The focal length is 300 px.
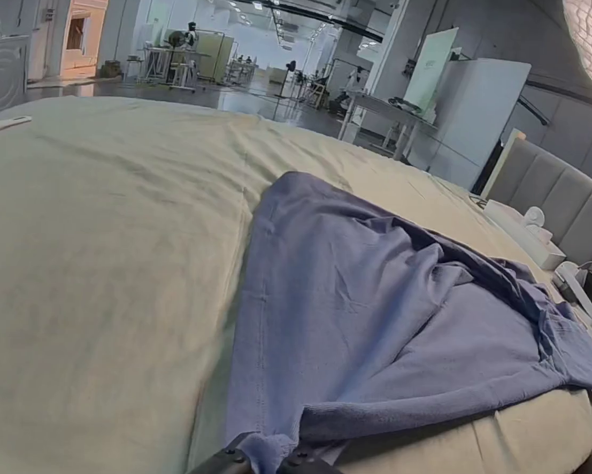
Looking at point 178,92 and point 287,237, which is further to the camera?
point 178,92

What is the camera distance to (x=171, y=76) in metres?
5.203

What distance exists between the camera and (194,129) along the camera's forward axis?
657mm

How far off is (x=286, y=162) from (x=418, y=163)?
13.025 ft

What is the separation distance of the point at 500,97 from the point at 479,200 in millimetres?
2164

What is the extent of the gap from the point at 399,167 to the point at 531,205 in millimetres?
572

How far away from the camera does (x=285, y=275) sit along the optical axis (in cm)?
27.1

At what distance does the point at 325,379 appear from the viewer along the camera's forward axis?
182 mm

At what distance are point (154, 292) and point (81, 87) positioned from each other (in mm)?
5955

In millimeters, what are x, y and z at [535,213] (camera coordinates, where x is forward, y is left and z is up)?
(784, -756, 117)

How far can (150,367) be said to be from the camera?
15.5cm

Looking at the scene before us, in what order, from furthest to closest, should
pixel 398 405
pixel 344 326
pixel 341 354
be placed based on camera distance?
1. pixel 344 326
2. pixel 341 354
3. pixel 398 405

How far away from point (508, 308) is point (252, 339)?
0.415 meters

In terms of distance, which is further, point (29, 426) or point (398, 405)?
point (398, 405)

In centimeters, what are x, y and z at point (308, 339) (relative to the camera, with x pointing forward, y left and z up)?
(20.8, -1.0, -7.3)

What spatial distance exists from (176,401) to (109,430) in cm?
4.2

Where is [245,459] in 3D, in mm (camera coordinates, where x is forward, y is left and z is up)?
(73, 15, -66)

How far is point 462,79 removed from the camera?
326.4 cm

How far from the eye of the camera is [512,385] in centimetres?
23.6

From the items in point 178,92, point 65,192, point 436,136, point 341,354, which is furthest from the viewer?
point 178,92

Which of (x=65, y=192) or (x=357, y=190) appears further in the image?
(x=357, y=190)

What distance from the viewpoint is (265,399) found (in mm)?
158

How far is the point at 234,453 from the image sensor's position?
0.076 metres
